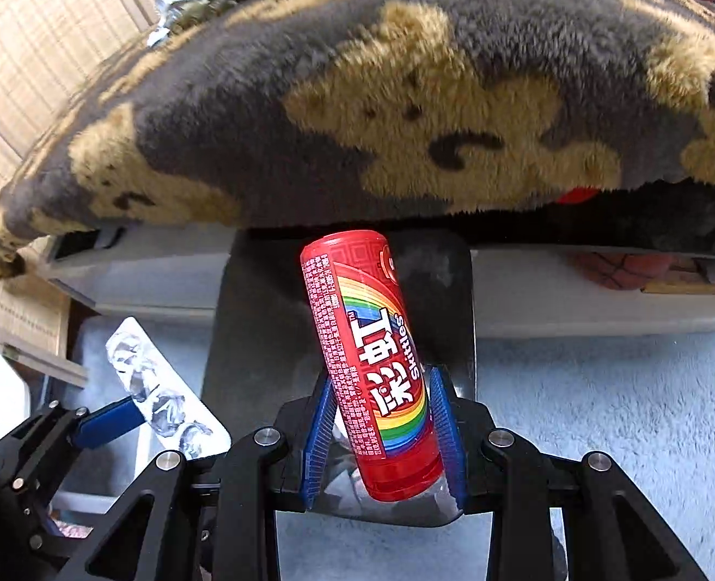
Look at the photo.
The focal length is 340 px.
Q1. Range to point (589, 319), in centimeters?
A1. 35.6

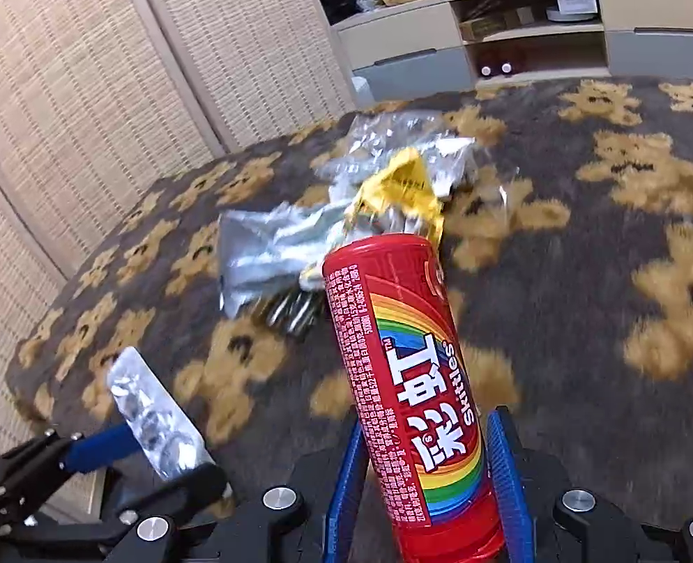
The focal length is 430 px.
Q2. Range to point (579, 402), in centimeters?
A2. 17.1

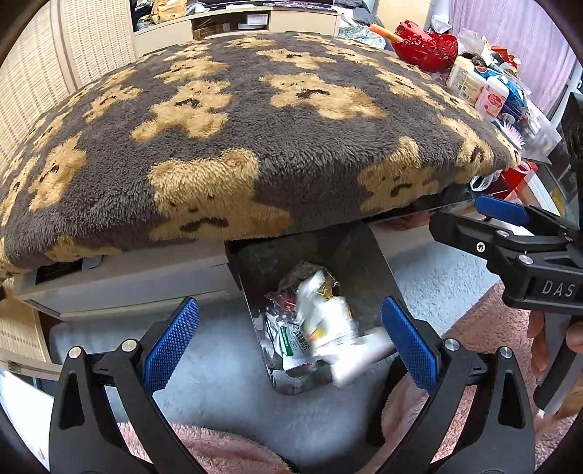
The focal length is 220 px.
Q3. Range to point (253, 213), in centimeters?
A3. 18.6

